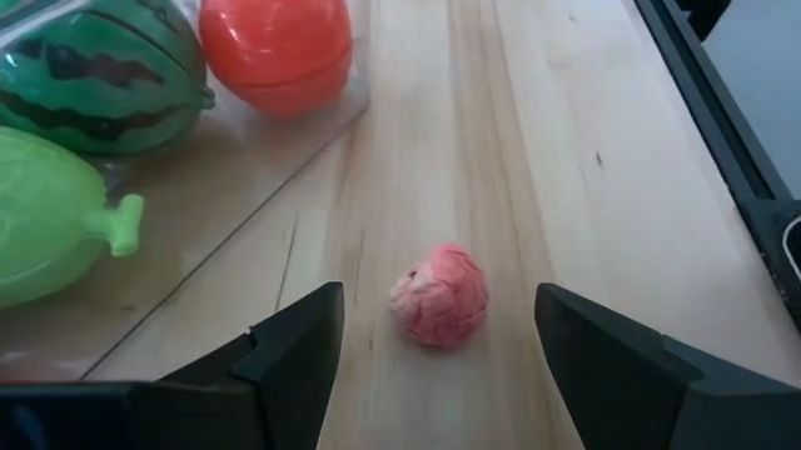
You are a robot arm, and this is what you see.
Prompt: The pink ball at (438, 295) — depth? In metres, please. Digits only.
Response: 0.110

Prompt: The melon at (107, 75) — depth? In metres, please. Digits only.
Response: 0.110

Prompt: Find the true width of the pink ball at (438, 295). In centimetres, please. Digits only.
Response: 2.9

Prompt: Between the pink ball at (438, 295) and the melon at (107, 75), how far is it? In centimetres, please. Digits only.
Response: 10.9

